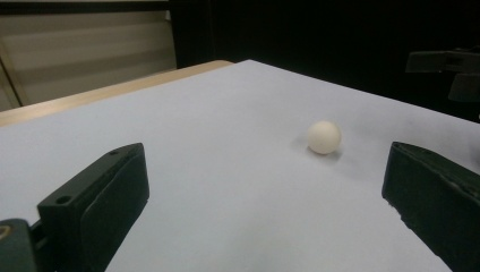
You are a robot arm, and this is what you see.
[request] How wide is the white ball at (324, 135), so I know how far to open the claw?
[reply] roughly 3.6 centimeters
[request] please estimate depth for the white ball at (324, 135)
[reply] The white ball at (324, 135) sits about 28.4 centimeters away.
